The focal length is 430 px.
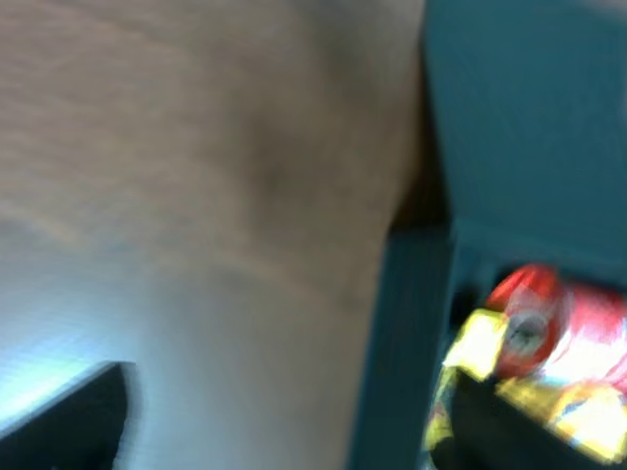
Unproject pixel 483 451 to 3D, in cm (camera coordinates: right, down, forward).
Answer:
(2.9, 3.7, 7.4)

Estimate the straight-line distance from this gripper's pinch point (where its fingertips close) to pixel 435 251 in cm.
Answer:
17.7

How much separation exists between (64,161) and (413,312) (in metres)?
0.232

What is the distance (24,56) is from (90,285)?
145mm

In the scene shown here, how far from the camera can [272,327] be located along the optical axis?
0.929 ft

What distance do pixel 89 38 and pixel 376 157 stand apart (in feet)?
0.675

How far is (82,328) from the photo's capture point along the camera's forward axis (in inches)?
9.77

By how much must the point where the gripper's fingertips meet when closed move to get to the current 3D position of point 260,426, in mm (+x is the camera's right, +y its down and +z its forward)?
(-28, 93, 183)

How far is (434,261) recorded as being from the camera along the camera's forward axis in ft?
0.826

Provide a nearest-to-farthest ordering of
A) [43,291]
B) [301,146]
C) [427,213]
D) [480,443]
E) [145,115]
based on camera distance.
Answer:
[480,443], [43,291], [145,115], [301,146], [427,213]

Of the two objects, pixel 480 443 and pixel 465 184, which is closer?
pixel 480 443

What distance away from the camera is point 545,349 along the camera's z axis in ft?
0.902

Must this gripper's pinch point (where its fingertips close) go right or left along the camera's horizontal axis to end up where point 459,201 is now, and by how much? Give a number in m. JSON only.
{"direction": "right", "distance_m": 0.088}

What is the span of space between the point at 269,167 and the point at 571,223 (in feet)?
0.633

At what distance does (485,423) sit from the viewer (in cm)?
7.3

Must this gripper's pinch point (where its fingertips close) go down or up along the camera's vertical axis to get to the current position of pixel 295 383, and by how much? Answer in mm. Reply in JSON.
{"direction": "down", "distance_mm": 66}

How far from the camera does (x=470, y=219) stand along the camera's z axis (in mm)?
240

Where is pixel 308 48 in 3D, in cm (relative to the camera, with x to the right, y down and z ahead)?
(-0.4, -13.2, 30.0)

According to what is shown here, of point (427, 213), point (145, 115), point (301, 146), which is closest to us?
point (145, 115)

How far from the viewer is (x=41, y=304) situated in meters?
0.242

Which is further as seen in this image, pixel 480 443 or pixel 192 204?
pixel 192 204

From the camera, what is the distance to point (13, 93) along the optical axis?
24.2 centimetres

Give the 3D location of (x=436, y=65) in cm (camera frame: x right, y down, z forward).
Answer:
(8.7, -12.0, 30.6)

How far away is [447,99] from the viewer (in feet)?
0.947

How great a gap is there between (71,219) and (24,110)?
7.2 cm

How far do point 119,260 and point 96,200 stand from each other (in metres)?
0.040

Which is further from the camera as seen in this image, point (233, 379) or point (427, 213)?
point (427, 213)
